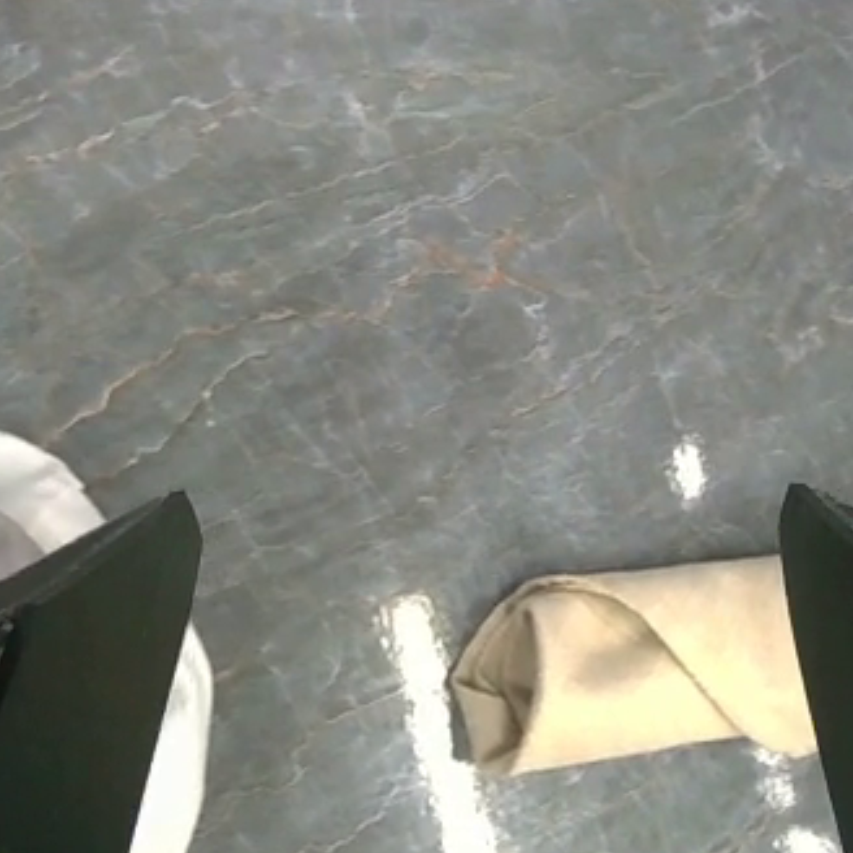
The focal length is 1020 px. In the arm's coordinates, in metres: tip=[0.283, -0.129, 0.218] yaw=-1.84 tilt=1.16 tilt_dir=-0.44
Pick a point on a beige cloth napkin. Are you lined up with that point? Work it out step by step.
Beige cloth napkin: at (591, 667)
Where the gripper would land, going straight down: (272, 596)
Offset right in the picture ~ 0.101 m
Offset up in the picture ~ -0.023 m
Picture right, in the arm's axes = (cos(yaw), sin(yaw)) = (cos(-1.84), sin(-1.84)) = (-0.266, -0.964)
Picture up, in the arm's axes = (-sin(yaw), cos(yaw)) = (0.964, -0.266)
Move = offset right * picture right + offset up * picture up = 0.101 * (-0.266, -0.964) + (-0.023) * (0.964, -0.266) = (-0.049, -0.091) m
Goal = tip + move = (0.283, -0.129) + (-0.049, -0.091) = (0.234, -0.220) m
Length of the move = sqrt((-0.049)**2 + (-0.091)**2) = 0.103 m
Lined up (within 0.02 m)? 0.103 >= 0.02, so no
